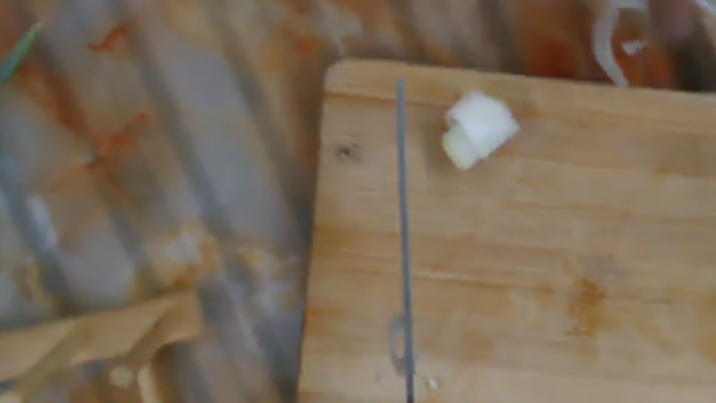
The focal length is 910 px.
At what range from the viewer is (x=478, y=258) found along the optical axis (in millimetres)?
431

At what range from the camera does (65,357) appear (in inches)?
16.43

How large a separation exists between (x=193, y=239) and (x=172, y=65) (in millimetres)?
83

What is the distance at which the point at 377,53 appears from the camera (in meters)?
0.44

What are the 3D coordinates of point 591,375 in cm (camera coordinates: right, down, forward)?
(11.4, 8.5, 43.9)

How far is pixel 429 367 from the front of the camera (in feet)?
1.44

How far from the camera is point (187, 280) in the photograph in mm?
449

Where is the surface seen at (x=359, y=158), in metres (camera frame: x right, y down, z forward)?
(0.000, -0.020, 0.425)

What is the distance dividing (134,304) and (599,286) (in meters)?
0.22

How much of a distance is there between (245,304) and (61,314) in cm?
8.7

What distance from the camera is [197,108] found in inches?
17.26

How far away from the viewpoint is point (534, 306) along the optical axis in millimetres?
435

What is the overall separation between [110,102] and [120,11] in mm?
42

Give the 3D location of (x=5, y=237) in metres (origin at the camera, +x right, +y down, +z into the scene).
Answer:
(-0.166, 0.017, 0.445)

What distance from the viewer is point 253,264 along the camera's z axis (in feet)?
1.47

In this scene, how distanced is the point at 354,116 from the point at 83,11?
134 mm

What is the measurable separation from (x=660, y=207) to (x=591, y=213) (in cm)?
3.3

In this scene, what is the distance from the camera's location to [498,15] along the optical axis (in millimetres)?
434
